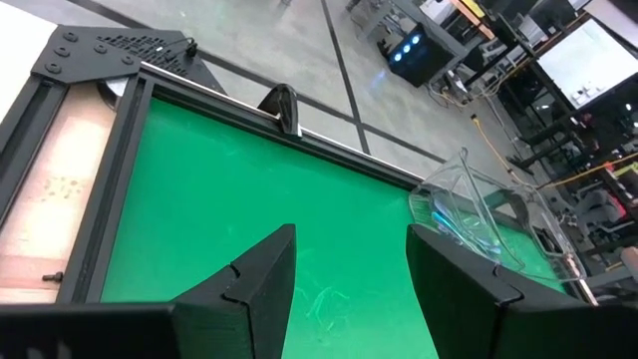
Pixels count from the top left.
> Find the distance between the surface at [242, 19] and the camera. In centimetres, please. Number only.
206.3
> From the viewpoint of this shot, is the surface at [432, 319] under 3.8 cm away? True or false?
False.
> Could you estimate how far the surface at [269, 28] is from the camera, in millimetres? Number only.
2216
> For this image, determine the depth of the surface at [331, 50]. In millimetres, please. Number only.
2630
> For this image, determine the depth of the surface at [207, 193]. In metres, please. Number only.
0.280
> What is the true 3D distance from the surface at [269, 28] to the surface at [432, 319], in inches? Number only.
95.6
